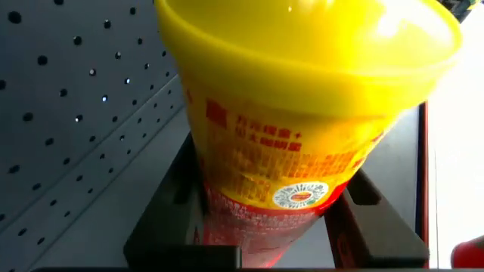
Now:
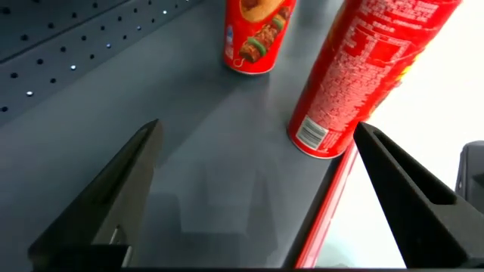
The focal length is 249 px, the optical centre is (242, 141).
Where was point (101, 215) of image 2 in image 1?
on the gripper
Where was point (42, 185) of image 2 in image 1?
out of view
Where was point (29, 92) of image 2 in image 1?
out of view
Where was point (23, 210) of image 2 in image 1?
out of view
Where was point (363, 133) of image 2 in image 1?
on the gripper
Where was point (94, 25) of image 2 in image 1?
[32, 201]
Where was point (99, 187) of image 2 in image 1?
on the gripper
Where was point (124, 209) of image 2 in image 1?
on the gripper
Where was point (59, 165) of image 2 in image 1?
out of view
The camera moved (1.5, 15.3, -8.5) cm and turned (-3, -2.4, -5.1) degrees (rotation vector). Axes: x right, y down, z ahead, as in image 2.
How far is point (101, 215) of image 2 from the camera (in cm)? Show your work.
Match in image 1: it moves with the camera, so can't triangulate
Depth ≈ 7.0 cm
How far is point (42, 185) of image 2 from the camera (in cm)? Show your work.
Match in image 1: out of view, so can't triangulate
Depth ≈ 21.4 cm
